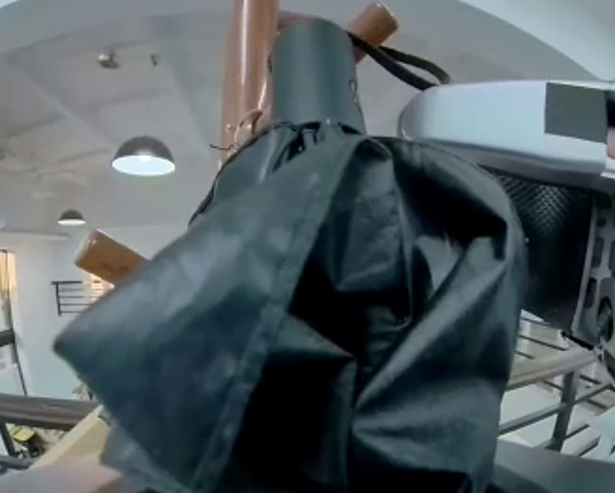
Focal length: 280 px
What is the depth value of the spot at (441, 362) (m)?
Roughly 0.06m

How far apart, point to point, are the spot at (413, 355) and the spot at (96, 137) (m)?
Roughly 5.05m

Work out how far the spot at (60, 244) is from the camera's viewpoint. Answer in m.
Roughly 5.25m

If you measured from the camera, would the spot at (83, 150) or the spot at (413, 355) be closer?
The spot at (413, 355)

